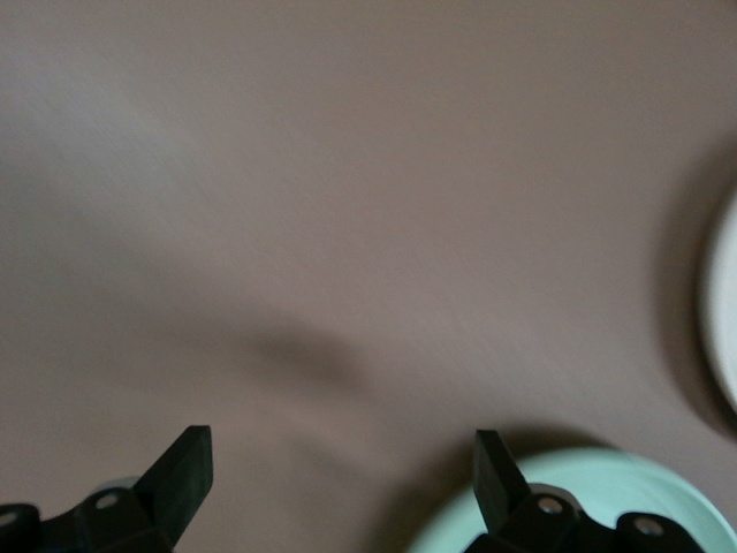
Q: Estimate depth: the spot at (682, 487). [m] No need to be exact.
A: 0.22 m
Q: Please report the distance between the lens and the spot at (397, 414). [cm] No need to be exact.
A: 23 cm
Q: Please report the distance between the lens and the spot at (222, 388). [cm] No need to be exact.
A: 21 cm
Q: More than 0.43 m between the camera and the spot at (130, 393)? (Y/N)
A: N
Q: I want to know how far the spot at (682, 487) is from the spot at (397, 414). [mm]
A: 149 mm
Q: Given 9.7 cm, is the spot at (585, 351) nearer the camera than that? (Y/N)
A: N
